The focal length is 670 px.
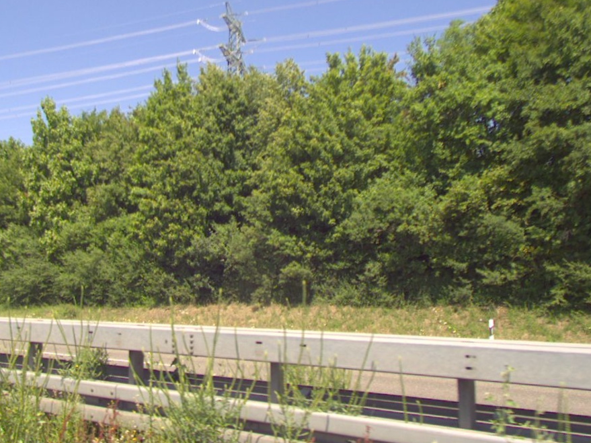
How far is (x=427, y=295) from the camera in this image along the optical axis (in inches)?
1101

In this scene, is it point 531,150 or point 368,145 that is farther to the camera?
point 368,145

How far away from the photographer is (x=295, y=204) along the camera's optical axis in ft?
103

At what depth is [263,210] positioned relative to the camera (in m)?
31.0

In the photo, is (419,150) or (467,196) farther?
(419,150)

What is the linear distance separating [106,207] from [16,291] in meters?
9.00

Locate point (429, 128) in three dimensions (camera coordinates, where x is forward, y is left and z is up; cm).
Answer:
(2954, -533, 369)

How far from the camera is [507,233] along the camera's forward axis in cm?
2614

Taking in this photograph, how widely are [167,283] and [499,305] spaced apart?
53.2 ft

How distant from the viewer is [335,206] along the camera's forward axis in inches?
1167

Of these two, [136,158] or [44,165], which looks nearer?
[136,158]

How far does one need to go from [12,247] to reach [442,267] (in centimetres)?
2785

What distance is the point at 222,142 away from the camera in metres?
34.6

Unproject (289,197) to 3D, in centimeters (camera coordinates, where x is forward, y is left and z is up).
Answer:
(2999, 34, 100)

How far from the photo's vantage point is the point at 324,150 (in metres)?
30.5

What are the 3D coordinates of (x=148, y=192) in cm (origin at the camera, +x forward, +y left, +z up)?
(3698, 818, 162)

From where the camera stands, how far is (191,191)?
3578cm

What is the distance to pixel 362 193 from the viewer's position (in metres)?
30.4

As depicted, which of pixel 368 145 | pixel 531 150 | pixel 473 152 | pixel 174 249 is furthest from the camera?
pixel 174 249

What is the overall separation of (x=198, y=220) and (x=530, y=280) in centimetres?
1535

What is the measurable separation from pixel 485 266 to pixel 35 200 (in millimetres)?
27093

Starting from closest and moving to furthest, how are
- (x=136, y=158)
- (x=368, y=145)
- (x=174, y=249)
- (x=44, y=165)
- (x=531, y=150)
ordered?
(x=531, y=150) < (x=368, y=145) < (x=174, y=249) < (x=136, y=158) < (x=44, y=165)

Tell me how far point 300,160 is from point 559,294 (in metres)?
12.3
